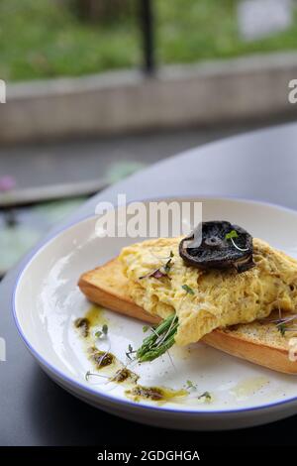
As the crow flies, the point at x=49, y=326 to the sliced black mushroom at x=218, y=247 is 5.9 inches.
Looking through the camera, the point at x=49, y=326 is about 32.0 inches away.
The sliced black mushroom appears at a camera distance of 31.0 inches.
